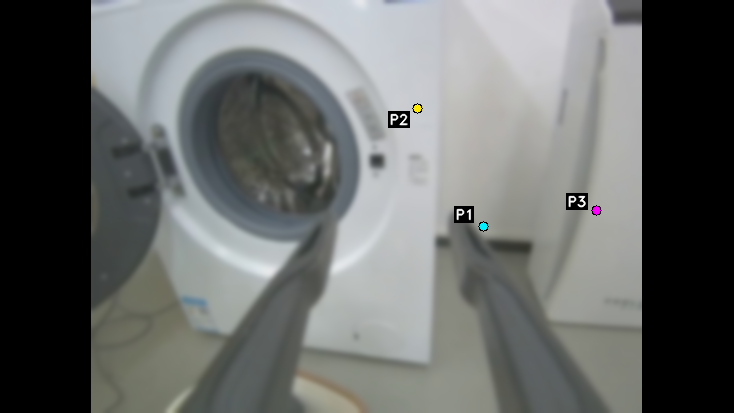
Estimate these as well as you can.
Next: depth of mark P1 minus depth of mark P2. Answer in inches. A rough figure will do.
~23 inches
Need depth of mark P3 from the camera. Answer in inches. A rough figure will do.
~21 inches
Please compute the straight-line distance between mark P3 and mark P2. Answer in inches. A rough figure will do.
~17 inches
